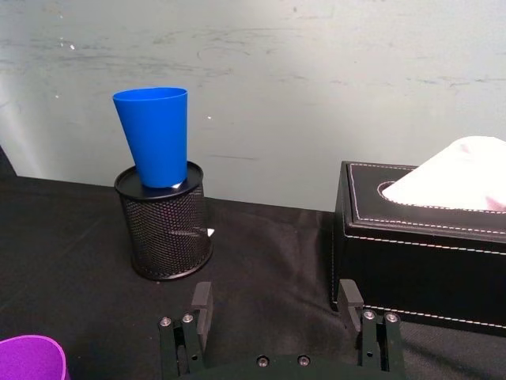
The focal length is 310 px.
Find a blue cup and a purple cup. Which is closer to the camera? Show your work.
Blue cup: pixel (152, 114), depth ≈ 24.7 cm
Purple cup: pixel (28, 356), depth ≈ 16.7 cm
Comparison: 16.7 < 24.7
Closer to the camera: purple cup
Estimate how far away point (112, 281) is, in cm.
31.4
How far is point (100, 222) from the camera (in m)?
0.408
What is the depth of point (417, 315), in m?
0.261
